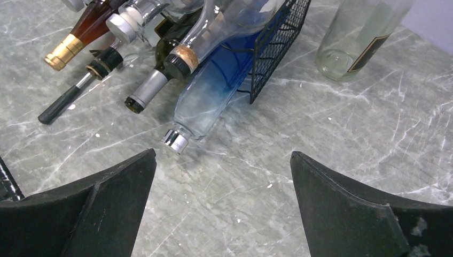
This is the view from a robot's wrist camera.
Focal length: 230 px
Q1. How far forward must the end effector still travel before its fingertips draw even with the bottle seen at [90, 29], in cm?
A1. Approximately 30.9 centimeters.

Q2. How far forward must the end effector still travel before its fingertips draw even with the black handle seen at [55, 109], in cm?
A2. Approximately 19.3 centimeters.

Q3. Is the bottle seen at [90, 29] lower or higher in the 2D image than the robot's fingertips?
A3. Higher.

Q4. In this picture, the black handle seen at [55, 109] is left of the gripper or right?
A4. Left.

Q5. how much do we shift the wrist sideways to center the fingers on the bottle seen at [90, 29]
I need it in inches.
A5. Left by 9.5 inches.

